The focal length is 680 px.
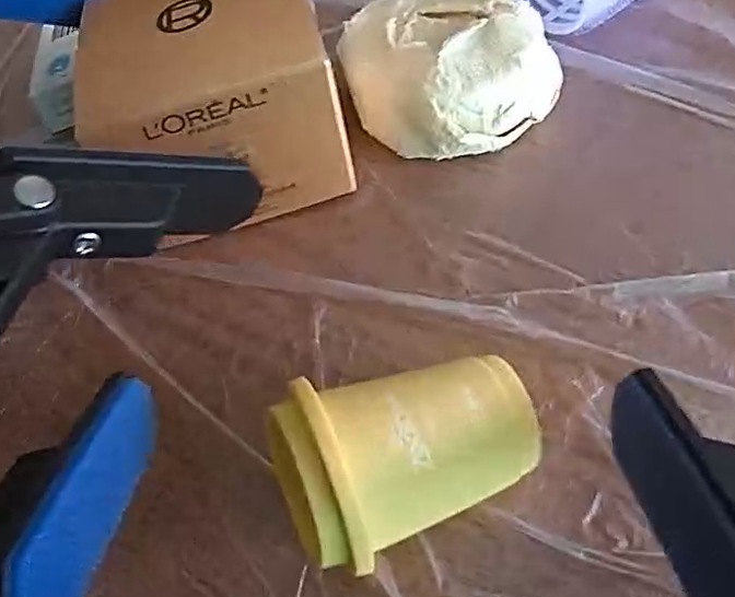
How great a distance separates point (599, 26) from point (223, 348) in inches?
5.80

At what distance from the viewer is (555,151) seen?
167 mm

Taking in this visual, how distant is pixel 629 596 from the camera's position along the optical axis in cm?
11.3

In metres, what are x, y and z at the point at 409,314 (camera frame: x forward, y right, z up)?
(0.150, 0.009, -0.004)

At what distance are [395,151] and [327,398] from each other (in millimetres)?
84

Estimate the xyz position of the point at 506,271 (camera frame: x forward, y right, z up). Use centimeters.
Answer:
(15.1, 3.2, 0.6)

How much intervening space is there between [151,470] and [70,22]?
0.12m

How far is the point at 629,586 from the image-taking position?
11.4cm

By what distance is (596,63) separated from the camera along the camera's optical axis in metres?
0.18

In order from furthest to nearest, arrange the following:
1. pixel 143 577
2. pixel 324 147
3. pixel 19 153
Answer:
pixel 324 147 → pixel 143 577 → pixel 19 153

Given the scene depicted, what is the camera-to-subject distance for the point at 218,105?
133 mm

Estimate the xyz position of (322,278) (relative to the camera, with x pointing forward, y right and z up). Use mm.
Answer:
(157, -11, 5)

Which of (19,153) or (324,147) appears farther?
(324,147)

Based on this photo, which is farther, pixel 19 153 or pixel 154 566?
pixel 154 566

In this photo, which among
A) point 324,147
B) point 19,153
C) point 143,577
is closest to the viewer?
point 19,153

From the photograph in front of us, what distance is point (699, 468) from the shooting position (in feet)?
0.27

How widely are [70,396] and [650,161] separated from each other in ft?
0.51

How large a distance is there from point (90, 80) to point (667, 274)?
0.14 meters

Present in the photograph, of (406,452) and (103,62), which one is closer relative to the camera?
(406,452)

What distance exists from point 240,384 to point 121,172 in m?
0.06

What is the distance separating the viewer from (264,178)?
154 millimetres

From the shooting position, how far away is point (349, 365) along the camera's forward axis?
0.476ft

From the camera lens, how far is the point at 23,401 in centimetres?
15.0
